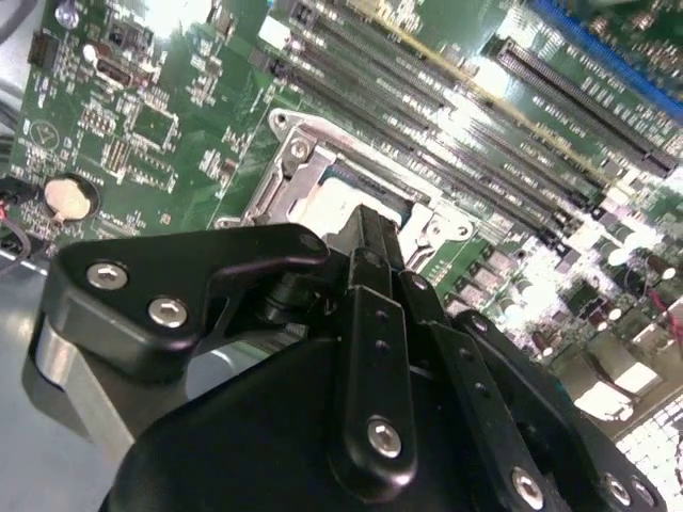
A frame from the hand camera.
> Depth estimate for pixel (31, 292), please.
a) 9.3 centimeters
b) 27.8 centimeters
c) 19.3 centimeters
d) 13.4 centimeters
c)
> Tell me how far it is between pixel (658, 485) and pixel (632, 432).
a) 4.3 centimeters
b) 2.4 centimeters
b)
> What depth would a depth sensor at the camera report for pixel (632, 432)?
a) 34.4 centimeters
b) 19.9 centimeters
b)
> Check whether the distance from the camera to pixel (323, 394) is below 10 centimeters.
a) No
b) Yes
b)
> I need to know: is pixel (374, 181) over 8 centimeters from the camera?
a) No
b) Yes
b)
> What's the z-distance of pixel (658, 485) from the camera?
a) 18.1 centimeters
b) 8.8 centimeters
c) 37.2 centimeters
a)
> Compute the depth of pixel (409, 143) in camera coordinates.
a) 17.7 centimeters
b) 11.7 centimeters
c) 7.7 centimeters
a)
